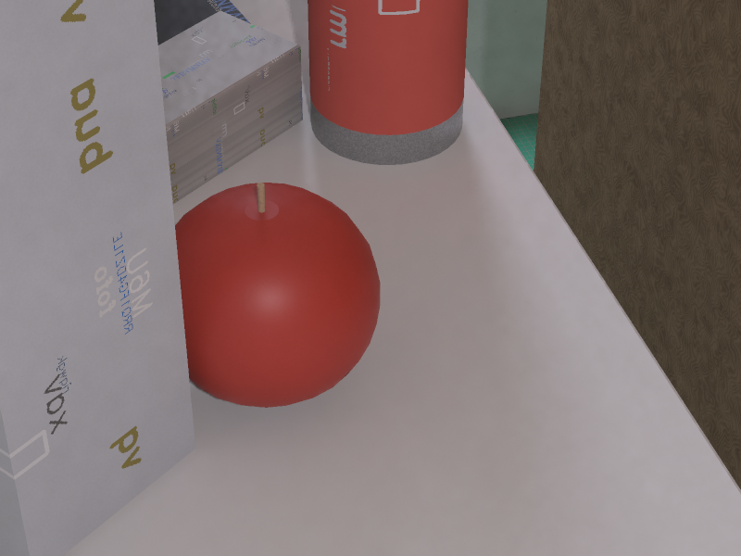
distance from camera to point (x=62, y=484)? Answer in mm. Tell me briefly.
Point (x=62, y=484) lies at roughly 487 millimetres from the camera.

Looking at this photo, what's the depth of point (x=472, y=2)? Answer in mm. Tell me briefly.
The scene depth at point (x=472, y=2) is 2227 millimetres.

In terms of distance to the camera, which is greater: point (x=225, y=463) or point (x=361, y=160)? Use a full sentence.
Of point (x=225, y=463) and point (x=361, y=160), the one with the larger depth is point (x=361, y=160).

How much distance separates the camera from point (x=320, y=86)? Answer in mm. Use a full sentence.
Relative to the camera, point (x=320, y=86) sits at a depth of 662 millimetres.

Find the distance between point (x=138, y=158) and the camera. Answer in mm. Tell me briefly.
The scene depth at point (x=138, y=158) is 453 millimetres.

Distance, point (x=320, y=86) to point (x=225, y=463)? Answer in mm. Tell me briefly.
The distance separating point (x=320, y=86) and point (x=225, y=463) is roughly 192 millimetres.

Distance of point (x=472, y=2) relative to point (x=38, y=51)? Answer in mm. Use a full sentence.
The vector from point (x=38, y=51) to point (x=472, y=2) has a length of 1865 millimetres.

